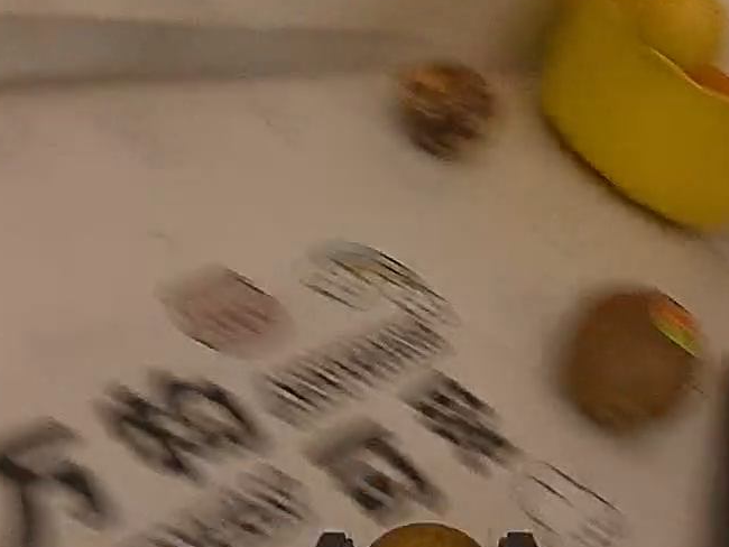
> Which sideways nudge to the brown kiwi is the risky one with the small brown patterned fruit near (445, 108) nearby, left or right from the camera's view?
Left.
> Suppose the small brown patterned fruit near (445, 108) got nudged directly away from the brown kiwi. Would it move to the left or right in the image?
Left.
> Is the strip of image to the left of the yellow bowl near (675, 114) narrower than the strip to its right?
No.
